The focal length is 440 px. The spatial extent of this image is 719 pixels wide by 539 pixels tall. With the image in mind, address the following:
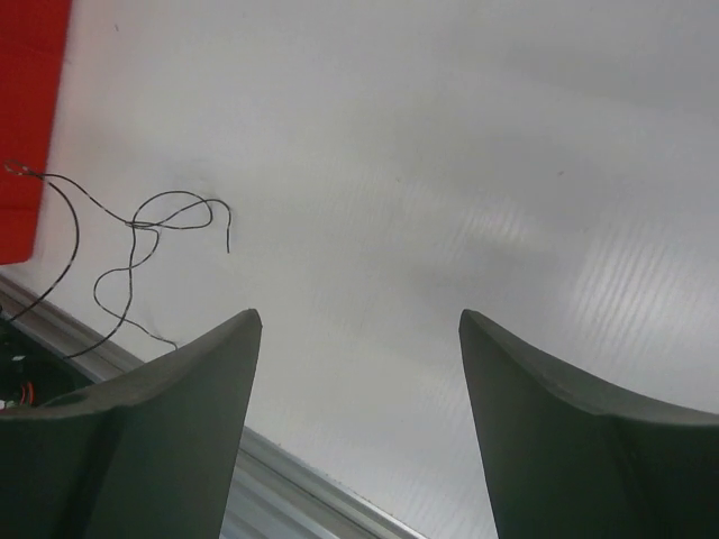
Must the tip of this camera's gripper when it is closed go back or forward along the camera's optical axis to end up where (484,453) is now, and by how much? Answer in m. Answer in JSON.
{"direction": "back", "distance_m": 0.026}

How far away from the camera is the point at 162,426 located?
80mm

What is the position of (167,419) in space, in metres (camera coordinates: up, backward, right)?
(-0.027, -0.082, -0.036)

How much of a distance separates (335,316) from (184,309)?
142mm

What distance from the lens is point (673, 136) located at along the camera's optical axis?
0.234m

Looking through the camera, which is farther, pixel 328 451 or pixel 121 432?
pixel 328 451

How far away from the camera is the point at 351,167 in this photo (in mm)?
306

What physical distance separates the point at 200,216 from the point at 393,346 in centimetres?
19.1

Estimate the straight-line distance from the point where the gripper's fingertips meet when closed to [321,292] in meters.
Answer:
0.174

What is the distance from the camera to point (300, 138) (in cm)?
31.9

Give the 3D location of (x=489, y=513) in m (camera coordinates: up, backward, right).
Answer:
(-0.157, -0.287, 0.085)

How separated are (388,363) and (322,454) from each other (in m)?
0.092

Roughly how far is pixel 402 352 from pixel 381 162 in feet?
0.427

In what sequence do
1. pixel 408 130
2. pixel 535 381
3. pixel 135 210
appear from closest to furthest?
pixel 535 381 → pixel 408 130 → pixel 135 210

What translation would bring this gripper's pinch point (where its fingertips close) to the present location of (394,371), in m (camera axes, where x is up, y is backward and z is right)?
(-0.049, -0.155, 0.025)

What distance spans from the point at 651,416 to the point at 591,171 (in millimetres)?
221

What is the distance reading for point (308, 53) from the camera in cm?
31.2

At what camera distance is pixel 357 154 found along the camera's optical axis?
0.995 ft

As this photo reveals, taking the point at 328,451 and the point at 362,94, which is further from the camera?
the point at 328,451

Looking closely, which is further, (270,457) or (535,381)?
(270,457)

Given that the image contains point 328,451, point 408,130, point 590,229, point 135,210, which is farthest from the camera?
point 135,210

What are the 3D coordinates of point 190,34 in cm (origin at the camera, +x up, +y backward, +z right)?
(19.5, -35.1, -13.8)

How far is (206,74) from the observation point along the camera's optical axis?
34.7cm

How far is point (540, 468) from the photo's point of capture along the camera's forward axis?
84 mm

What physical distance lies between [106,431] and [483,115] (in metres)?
0.266

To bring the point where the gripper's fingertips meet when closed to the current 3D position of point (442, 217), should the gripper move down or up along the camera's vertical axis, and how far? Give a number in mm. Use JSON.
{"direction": "up", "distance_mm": 55}

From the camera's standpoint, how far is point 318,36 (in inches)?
12.15
